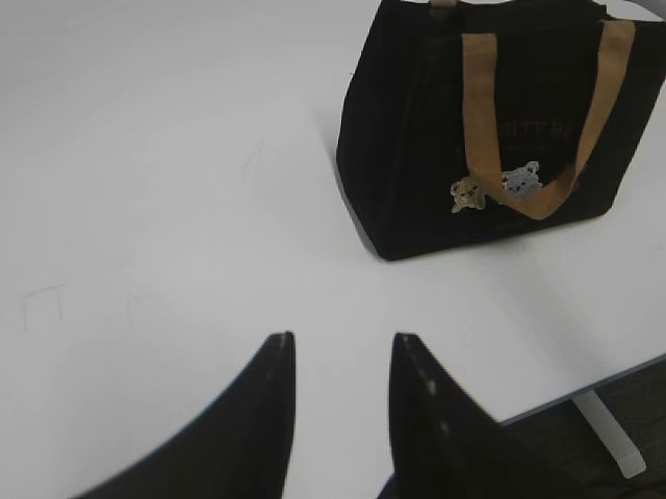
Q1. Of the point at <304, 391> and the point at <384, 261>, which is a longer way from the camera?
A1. The point at <384, 261>

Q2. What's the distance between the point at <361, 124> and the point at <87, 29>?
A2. 478 mm

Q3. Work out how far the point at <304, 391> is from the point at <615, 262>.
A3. 287 mm

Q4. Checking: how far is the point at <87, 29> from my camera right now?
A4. 692 mm

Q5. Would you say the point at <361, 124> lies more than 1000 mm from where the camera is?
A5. No

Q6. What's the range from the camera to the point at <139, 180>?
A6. 502 mm

